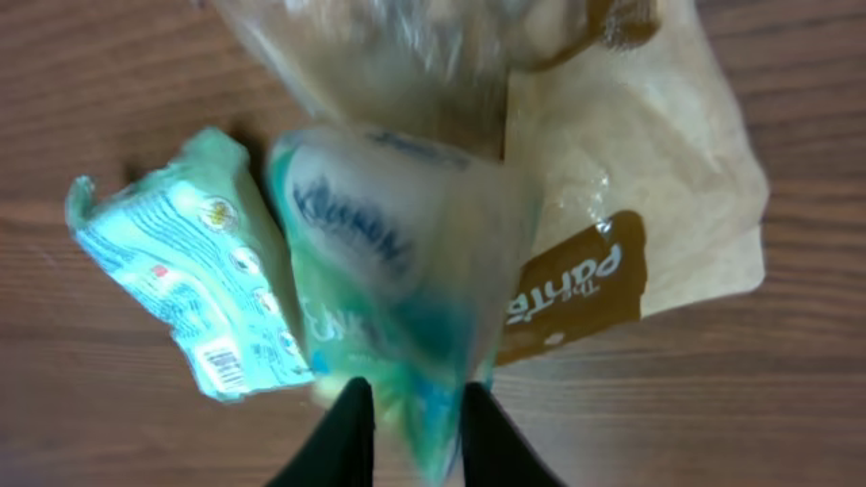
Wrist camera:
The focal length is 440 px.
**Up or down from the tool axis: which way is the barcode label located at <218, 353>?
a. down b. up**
a

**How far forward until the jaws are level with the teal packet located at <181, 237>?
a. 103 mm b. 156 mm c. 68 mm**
c

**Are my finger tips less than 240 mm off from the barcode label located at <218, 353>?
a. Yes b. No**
a

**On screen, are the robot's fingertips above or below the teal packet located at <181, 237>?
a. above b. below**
b

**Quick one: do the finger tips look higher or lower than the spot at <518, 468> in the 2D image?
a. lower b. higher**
b

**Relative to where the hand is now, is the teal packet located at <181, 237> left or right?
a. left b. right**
a

